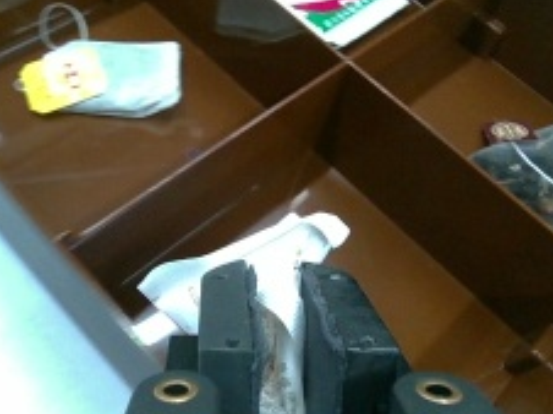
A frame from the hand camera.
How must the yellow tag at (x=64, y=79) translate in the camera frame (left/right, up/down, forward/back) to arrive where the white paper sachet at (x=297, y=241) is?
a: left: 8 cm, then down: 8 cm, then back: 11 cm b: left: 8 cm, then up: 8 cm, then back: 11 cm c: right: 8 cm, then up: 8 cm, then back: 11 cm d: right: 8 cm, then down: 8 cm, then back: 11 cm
d: right: 8 cm, then down: 8 cm, then back: 11 cm

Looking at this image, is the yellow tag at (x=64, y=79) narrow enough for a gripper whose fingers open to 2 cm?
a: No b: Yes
a: No

